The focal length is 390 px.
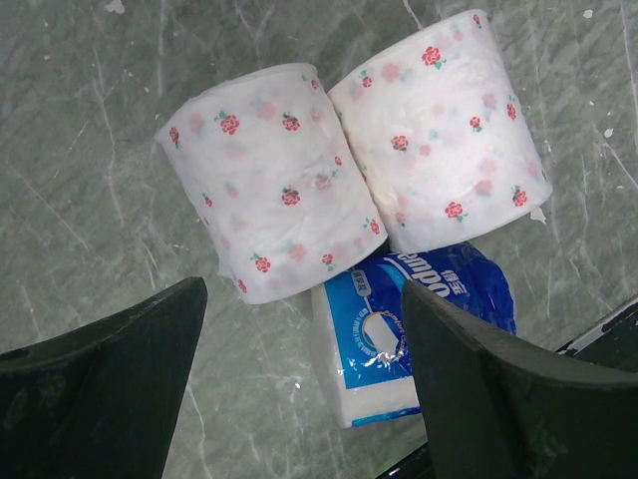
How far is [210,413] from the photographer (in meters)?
0.329

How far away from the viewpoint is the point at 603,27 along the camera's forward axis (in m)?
0.308

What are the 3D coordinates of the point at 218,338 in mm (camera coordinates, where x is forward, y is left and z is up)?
(321, 82, -79)

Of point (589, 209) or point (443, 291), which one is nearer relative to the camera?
point (443, 291)

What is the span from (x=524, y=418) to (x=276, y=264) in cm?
16.0

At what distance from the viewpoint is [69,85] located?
28.9 cm

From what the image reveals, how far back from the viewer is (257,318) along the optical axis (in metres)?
0.321

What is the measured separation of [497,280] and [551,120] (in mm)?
172

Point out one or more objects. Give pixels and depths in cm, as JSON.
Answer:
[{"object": "blue-wrapped roll", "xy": [384, 339], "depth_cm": 21.9}]

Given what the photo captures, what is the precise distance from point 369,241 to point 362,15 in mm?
188

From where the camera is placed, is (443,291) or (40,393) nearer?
(40,393)

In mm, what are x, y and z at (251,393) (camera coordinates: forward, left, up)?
(329, 56, -128)

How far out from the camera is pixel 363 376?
0.717ft

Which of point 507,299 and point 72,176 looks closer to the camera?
point 507,299

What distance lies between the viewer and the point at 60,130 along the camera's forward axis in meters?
0.293

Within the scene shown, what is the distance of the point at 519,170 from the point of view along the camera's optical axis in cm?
21.5

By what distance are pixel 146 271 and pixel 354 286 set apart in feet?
0.578

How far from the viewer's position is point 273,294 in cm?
21.9
